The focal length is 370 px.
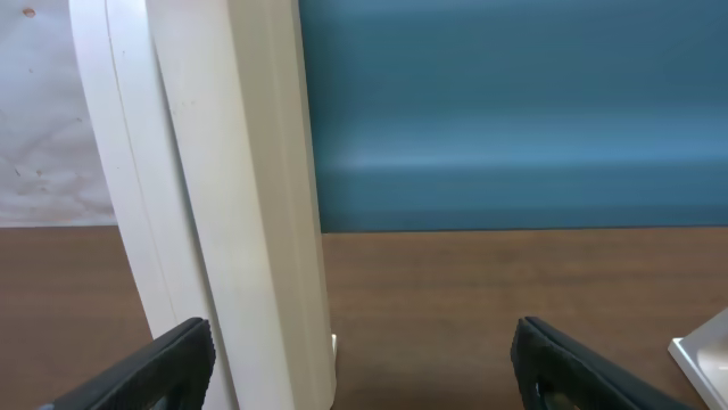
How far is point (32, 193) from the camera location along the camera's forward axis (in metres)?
0.457

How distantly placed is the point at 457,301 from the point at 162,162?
0.304 m

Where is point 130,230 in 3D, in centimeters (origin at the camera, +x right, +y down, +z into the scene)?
(-6.3, 0.6, 10.1)

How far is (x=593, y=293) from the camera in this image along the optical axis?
0.339 metres

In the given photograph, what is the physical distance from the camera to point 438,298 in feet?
1.152

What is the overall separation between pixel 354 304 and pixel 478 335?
11.4cm

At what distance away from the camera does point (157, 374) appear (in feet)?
0.225

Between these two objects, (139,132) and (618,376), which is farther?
(139,132)

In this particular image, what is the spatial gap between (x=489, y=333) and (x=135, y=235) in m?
0.290

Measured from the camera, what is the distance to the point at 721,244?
37.2 centimetres

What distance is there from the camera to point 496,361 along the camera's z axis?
0.962ft

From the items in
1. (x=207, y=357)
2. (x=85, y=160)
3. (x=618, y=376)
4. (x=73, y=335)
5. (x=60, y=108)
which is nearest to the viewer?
(x=618, y=376)

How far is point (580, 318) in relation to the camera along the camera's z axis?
0.319 m

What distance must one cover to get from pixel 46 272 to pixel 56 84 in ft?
0.702

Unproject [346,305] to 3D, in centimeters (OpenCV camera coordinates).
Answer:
(-1.5, 9.2, 35.3)

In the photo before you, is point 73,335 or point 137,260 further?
point 73,335

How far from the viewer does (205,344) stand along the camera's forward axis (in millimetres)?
86

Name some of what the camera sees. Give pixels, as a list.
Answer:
- blue panel (513, 103)
